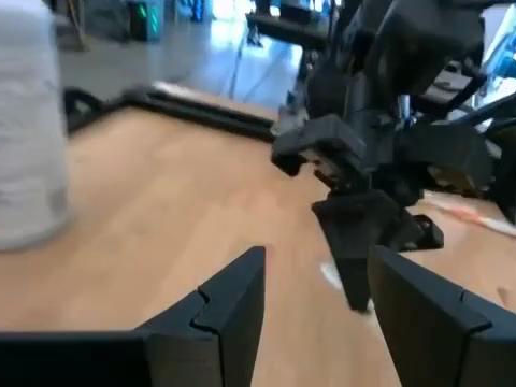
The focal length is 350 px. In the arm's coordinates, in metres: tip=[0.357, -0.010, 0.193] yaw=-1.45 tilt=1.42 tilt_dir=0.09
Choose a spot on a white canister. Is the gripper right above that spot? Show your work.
White canister: pixel (2, 181)
Where the gripper would land: below the image
Offset right in the image ≈ -0.225 m
Offset up in the image ≈ 0.167 m
Image right, in the arm's axes = (cos(yaw), sin(yaw)) = (cos(-1.45), sin(-1.45)) = (0.121, -0.993)
Image up, in the arm's axes = (-sin(yaw), cos(yaw)) = (0.993, 0.121)
Move = offset right × image right + offset up × image up = -0.225 × (0.121, -0.993) + 0.167 × (0.993, 0.121) = (0.139, 0.244) m
New position = tip + move = (0.357, -0.010) + (0.139, 0.244) = (0.496, 0.234) m
Distance to move = √(0.139² + 0.244²) = 0.281 m
Lined up (within 0.02 m)? 0.281 ≥ 0.02, so no
